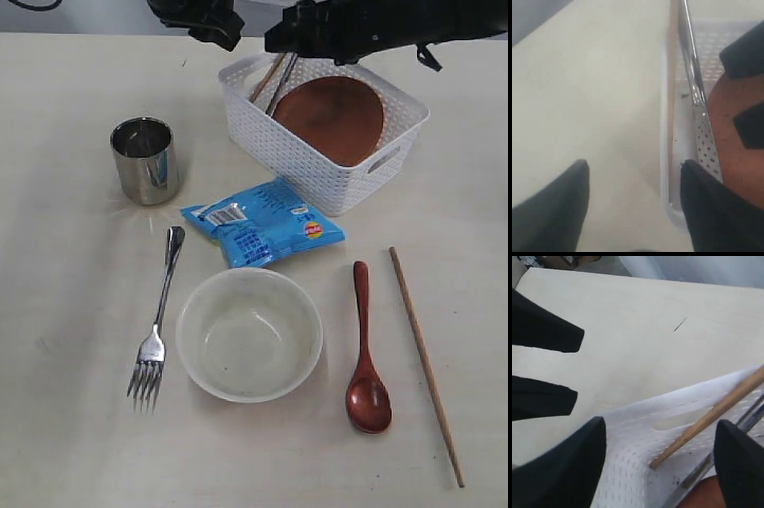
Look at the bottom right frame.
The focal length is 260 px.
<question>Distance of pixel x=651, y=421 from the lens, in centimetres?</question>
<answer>17.2 cm</answer>
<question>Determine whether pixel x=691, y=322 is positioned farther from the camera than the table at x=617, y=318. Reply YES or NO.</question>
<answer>NO</answer>
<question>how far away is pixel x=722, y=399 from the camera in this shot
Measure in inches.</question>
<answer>6.0 in</answer>
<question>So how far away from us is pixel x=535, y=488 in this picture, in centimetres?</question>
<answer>6.3 cm</answer>
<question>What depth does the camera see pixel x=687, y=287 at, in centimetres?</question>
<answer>34.3 cm</answer>
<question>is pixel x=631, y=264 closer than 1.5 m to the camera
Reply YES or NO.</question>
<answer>YES</answer>
